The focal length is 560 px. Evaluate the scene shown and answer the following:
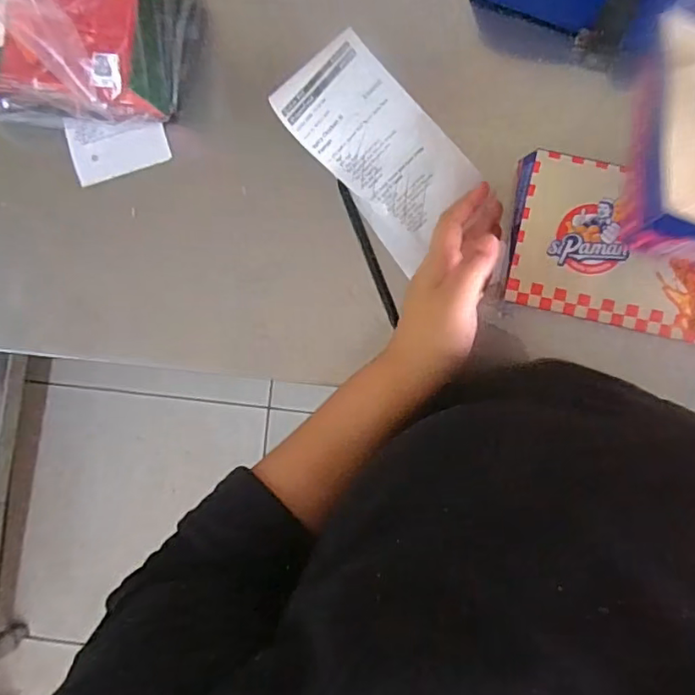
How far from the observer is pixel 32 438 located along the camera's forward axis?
1.518 metres

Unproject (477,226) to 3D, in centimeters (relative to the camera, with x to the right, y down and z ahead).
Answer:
(9.4, -8.7, 38.5)

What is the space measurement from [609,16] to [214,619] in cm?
46.4

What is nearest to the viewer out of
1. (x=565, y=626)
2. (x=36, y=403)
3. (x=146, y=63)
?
(x=565, y=626)

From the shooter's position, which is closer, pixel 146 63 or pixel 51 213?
pixel 146 63

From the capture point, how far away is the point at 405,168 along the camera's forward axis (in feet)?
1.328

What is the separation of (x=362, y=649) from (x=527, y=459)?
128mm

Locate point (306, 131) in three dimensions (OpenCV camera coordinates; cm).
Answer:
(-2.6, -15.5, 40.0)

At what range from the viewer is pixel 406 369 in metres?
0.338

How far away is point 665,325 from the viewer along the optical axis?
1.147 ft

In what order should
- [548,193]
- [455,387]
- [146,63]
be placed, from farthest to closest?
[146,63], [548,193], [455,387]

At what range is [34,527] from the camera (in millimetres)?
1589

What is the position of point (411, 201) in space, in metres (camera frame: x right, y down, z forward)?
(0.052, -0.112, 0.418)

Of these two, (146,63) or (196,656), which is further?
(146,63)

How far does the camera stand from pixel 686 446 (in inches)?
10.78

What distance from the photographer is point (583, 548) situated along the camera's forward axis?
282mm

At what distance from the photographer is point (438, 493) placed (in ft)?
1.031

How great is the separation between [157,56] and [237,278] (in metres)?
0.177

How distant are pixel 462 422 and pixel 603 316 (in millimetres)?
130

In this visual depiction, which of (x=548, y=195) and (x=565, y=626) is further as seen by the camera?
(x=548, y=195)

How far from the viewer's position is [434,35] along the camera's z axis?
433 millimetres

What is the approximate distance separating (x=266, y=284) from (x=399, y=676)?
30.9 centimetres

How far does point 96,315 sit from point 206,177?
14.6 centimetres
